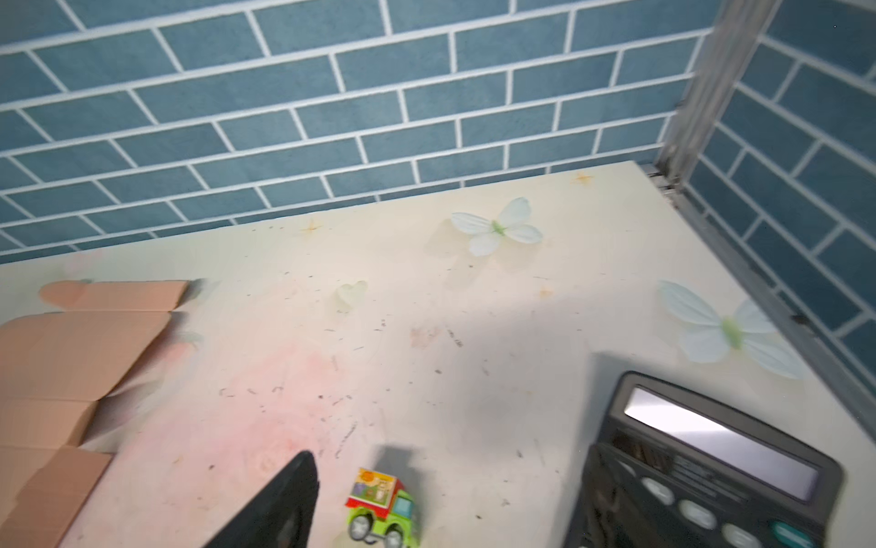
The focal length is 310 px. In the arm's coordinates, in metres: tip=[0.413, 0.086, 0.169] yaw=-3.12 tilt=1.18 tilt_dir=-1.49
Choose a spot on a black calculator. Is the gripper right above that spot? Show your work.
Black calculator: at (695, 476)
Where the gripper would land: (474, 522)
Error right in the picture ≈ 0.139 m
Error up in the picture ≈ 0.017 m
Picture right, in the arm's axes = (cos(yaw), sin(yaw)) = (cos(-3.12), sin(-3.12)) = (-1.000, -0.022)
Picture up, in the arm's axes = (-sin(yaw), cos(yaw)) = (0.022, -1.000)
Move = error right × picture right + error up × picture up = 0.139 × (-1.000, -0.022) + 0.017 × (0.022, -1.000) = (-0.139, -0.020) m
Target = tip + move = (0.413, 0.086) + (-0.139, -0.020) = (0.274, 0.066) m
Length of the move = √((-0.139)² + (-0.020)²) = 0.140 m
Lined up (within 0.02 m)? 0.140 ≥ 0.02, so no
